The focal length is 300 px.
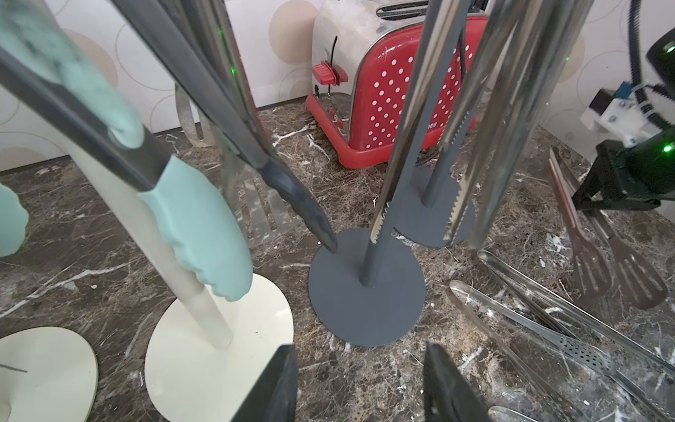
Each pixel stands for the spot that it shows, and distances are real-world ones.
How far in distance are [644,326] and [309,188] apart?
0.453 m

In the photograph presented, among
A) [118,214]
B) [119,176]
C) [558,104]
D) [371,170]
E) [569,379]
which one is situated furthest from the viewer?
[558,104]

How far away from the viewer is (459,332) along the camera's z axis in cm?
33.1

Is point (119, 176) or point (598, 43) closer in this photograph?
point (119, 176)

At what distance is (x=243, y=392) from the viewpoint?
29.5cm

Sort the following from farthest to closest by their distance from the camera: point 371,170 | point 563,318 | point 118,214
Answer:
point 371,170, point 563,318, point 118,214

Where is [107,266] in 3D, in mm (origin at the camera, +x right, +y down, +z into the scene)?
(-261, 58, 368)

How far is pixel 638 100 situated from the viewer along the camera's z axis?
31.7 centimetres

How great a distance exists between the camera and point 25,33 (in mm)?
72

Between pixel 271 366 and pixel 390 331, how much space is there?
0.870 feet

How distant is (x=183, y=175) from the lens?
116 millimetres

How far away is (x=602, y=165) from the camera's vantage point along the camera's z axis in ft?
1.049

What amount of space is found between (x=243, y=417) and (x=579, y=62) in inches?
28.66

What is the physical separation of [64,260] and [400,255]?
393 mm

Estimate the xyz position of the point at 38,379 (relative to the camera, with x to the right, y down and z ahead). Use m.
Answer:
(-0.267, 0.141, 0.298)

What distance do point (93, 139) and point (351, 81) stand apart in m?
0.330

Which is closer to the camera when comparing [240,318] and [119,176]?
[119,176]

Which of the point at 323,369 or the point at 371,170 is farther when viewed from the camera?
the point at 371,170

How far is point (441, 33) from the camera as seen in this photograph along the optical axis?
137 millimetres

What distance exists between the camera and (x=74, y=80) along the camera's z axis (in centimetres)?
8.2

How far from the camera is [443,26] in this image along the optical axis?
0.442 feet

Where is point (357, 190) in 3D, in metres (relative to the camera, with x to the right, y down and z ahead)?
(0.031, -0.030, 0.446)

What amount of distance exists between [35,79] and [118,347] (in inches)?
12.63
